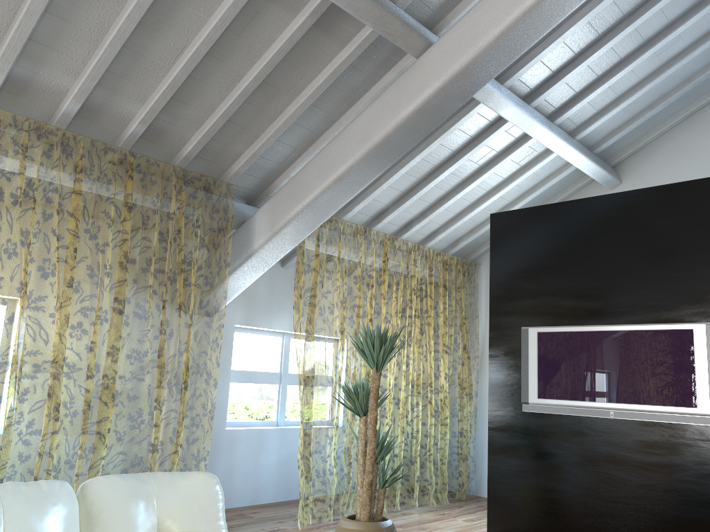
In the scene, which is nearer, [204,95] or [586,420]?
[204,95]

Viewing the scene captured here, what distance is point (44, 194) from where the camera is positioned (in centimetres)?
903

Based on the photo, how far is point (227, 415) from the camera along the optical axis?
223 inches

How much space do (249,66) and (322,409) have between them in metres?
8.21

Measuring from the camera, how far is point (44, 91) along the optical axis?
365 cm

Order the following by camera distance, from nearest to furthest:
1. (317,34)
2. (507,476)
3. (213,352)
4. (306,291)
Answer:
(317,34) < (507,476) < (213,352) < (306,291)

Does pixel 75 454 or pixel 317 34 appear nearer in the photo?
pixel 317 34

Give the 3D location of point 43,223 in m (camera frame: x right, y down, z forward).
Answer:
(-4.49, -0.61, 8.86)

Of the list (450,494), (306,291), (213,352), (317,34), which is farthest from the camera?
(450,494)

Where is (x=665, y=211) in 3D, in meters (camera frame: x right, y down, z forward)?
(2.15, -0.38, 4.24)

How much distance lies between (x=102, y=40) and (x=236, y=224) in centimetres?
177

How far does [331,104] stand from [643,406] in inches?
117

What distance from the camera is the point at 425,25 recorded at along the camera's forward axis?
4.05 meters

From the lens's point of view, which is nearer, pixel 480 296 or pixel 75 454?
pixel 480 296

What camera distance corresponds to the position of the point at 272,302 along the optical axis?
19.6 ft

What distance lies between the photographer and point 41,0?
3112 millimetres

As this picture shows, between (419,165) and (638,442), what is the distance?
277 cm

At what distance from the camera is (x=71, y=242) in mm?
13128

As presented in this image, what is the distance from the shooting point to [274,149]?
467 cm

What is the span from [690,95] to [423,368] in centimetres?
863

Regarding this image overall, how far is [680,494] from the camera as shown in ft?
12.8

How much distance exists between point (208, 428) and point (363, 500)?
5908mm

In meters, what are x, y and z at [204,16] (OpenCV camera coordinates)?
(-0.86, -1.43, 3.53)
